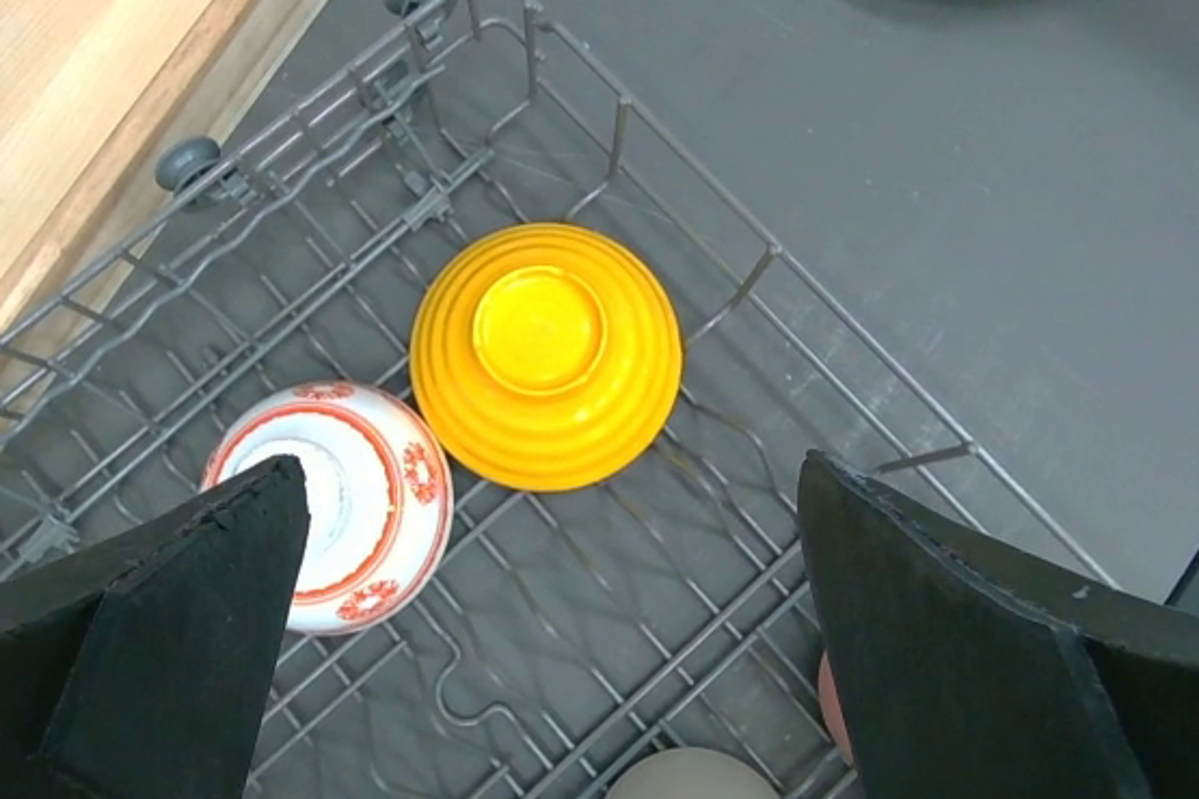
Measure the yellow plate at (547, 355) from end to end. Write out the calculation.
Real size ≈ 12.1 cm
Opposite edges: (413, 358), (681, 358)
Size in the image = 681 − 413 = 268 px
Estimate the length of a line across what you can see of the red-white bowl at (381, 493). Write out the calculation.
Real size ≈ 10.5 cm
Opposite edges: (277, 394), (405, 604)
Size in the image = √((405 − 277)² + (604 − 394)²) = 246 px
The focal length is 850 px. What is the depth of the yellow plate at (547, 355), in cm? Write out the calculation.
Distance = focal length × real size / size in the image = 850 × 12.1 / 268 = 38.4 cm
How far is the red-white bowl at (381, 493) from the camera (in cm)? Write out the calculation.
Distance = focal length × real size / size in the image = 850 × 10.5 / 246 = 36.3 cm
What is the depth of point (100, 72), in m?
0.440
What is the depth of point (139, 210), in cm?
40.5
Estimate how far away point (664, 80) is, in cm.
43.3
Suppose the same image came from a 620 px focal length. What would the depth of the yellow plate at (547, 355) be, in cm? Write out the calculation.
Distance = focal length × real size / size in the image = 620 × 12.1 / 268 = 28.0 cm
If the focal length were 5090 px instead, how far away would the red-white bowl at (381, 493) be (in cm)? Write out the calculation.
Distance = focal length × real size / size in the image = 5090 × 10.5 / 246 = 217.3 cm
